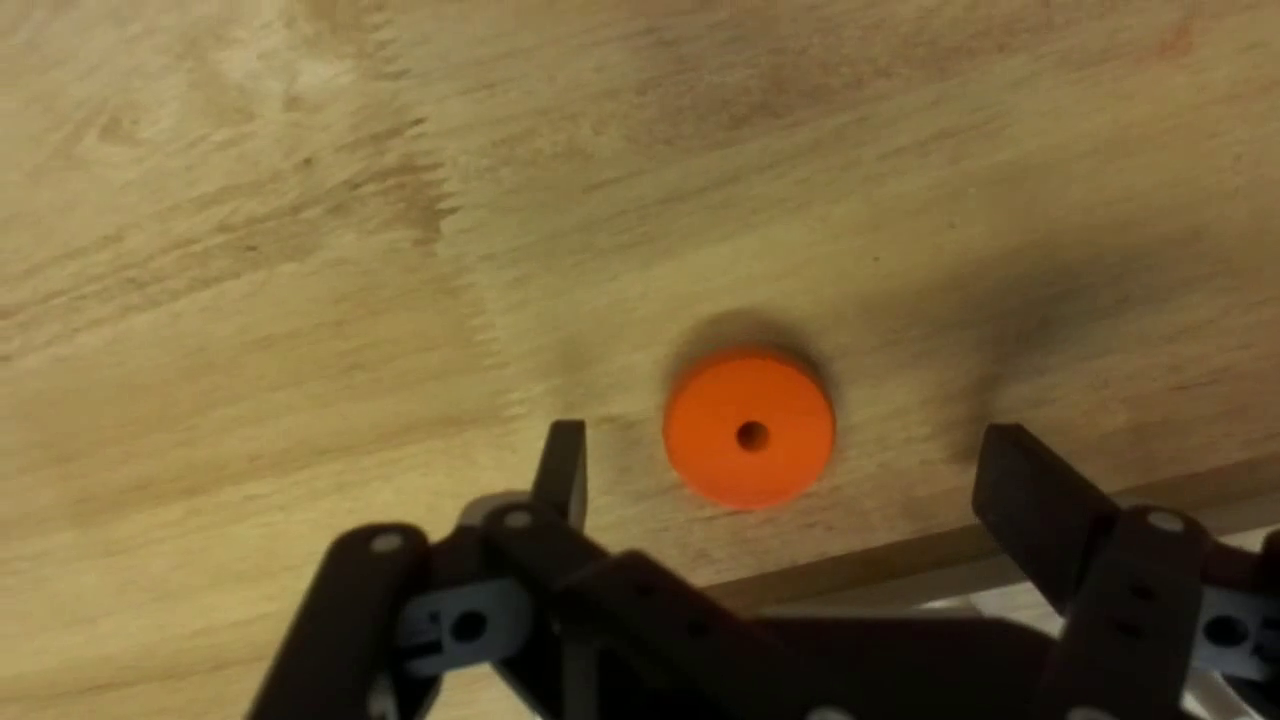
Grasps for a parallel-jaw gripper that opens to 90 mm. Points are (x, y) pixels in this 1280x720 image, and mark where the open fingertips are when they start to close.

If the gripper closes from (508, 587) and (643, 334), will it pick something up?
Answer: No

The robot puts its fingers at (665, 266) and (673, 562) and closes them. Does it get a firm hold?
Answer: No

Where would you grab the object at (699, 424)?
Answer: [[617, 443], [874, 400]]

